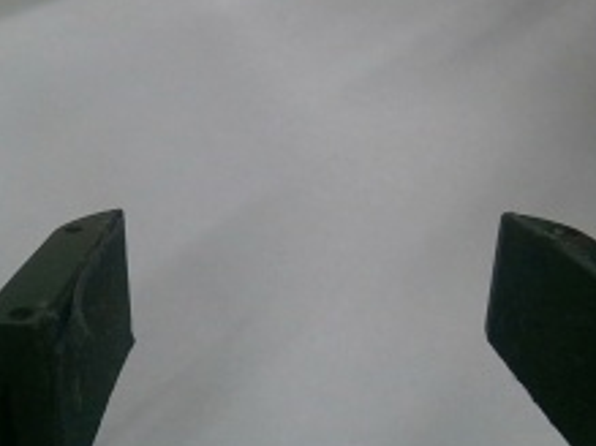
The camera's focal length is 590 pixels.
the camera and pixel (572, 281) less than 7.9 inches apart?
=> yes
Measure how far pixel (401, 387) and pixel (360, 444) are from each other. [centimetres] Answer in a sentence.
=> The estimated distance from pixel (360, 444) to pixel (401, 387) is 2.2 centimetres.
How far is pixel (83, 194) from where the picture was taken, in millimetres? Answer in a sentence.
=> From the viewpoint of this photo, pixel (83, 194) is 174 millimetres away.
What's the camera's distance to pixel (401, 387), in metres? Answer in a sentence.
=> The z-distance from the camera to pixel (401, 387) is 0.175 metres.
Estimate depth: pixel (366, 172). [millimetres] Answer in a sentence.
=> In this image, the depth of pixel (366, 172) is roughly 214 millimetres.
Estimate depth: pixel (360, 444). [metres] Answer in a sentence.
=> Pixel (360, 444) lies at roughly 0.162 metres from the camera.
